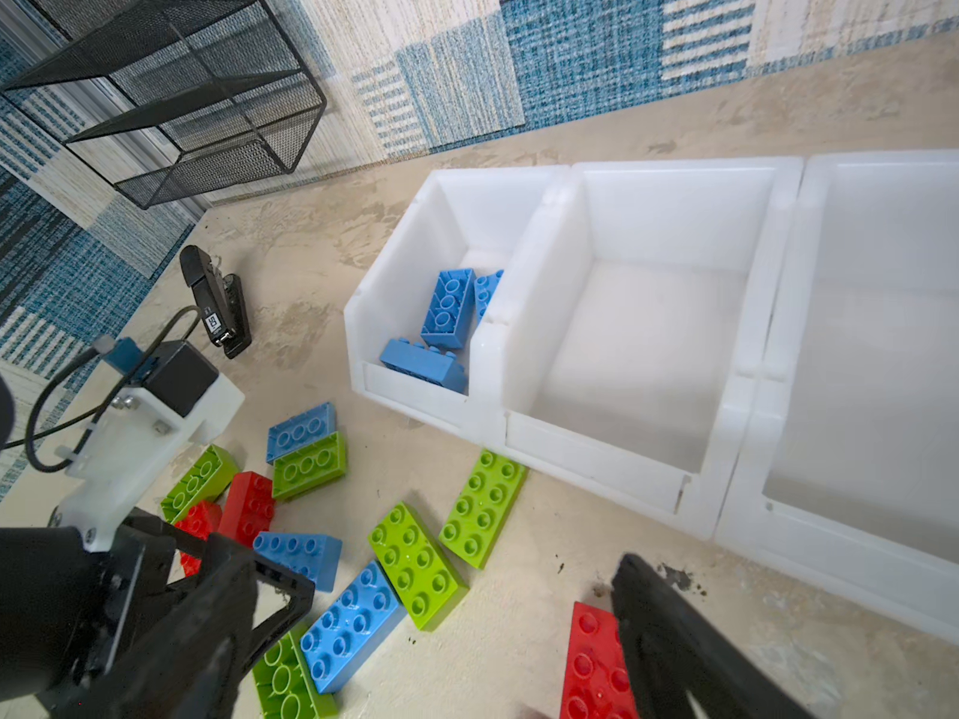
Is the blue lego at (296, 432) at a smaller or larger distance from the camera than the blue studded plastic brick at (364, 615)? Say closer or farther. Format: JSON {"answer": "farther"}
Is the measured width of the blue studded plastic brick at (364, 615) below 7cm? Format: JSON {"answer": true}
Does the green lego at (424, 577) exceed the width that fits between gripper fingers opened to 2cm? Format: JSON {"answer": true}
When the blue lego at (296, 432) is moved to the blue studded plastic brick at (364, 615), is the motion up or down in the image? Format: JSON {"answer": "down"}
Is the green lego at (424, 577) closer to the camera or farther from it than the blue lego at (296, 432)? Format: JSON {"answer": "closer"}
Image question: is the green lego at (424, 577) up or down from the blue lego at (296, 432)? Format: JSON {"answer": "down"}
Picture the camera frozen in place: which way must the blue lego at (296, 432) move to reach the horizontal centre of the image? Format: JSON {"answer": "right"}
